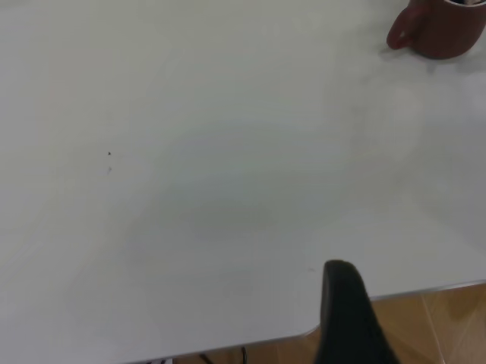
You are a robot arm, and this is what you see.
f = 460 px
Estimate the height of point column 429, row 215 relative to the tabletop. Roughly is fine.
Point column 429, row 215 is 0 cm above the tabletop.
